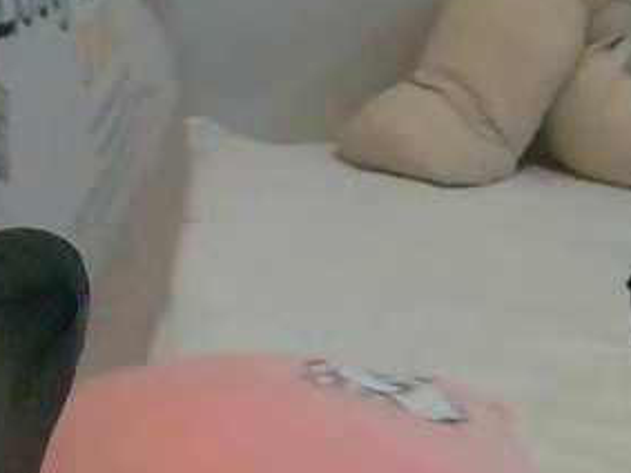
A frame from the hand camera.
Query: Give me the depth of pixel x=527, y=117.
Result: Approximately 119.4 centimeters.
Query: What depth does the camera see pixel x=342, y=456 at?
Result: Approximately 31.5 centimeters.
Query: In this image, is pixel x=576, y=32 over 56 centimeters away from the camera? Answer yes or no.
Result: Yes.
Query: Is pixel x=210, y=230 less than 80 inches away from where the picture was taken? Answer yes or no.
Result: Yes.
